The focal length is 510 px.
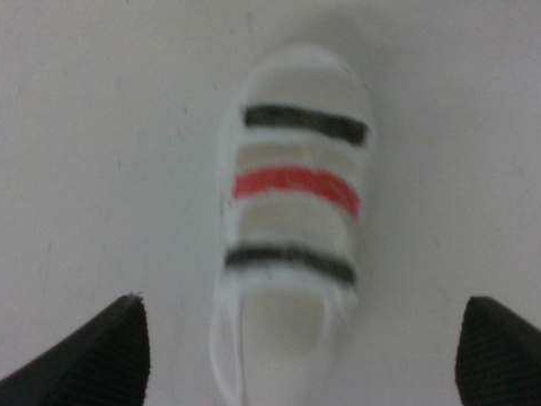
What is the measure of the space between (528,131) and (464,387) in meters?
0.117

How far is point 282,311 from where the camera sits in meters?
0.162

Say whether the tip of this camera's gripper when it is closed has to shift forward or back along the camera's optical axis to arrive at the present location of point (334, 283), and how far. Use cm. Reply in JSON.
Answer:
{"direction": "forward", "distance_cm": 4.0}

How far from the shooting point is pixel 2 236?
0.192 metres

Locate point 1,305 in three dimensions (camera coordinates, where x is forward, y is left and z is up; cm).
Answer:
(19.3, 10.2, -3.9)

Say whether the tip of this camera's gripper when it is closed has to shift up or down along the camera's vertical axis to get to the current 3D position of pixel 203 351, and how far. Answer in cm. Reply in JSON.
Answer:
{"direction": "down", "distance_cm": 2.4}

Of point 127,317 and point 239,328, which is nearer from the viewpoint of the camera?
point 127,317

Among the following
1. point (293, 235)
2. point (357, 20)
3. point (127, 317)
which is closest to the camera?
point (127, 317)

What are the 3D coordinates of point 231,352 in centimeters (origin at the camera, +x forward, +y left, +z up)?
(18.0, 1.4, -5.3)

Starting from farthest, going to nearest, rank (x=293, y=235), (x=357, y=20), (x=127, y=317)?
(x=357, y=20)
(x=293, y=235)
(x=127, y=317)

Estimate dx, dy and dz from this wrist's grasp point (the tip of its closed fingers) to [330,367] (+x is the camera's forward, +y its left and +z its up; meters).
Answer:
(0.074, -0.016, -0.029)

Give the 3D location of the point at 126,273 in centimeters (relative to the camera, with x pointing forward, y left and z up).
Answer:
(19.3, 5.5, -2.7)

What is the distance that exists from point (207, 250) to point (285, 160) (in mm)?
54

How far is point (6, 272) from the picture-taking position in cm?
19.3

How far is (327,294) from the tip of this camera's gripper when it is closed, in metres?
0.042

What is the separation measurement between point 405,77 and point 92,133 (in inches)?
4.67

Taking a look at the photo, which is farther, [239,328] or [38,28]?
[38,28]

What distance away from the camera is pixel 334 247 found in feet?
0.518

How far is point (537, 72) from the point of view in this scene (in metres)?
0.192

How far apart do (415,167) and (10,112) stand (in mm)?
153

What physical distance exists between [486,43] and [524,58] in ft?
0.051

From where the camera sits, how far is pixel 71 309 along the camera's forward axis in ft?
0.634

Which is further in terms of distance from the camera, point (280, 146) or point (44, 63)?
point (44, 63)

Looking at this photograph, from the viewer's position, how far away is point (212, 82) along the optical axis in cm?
19.0

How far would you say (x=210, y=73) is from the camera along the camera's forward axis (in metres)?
0.190

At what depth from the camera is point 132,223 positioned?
0.192 metres

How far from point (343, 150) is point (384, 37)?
0.055 m
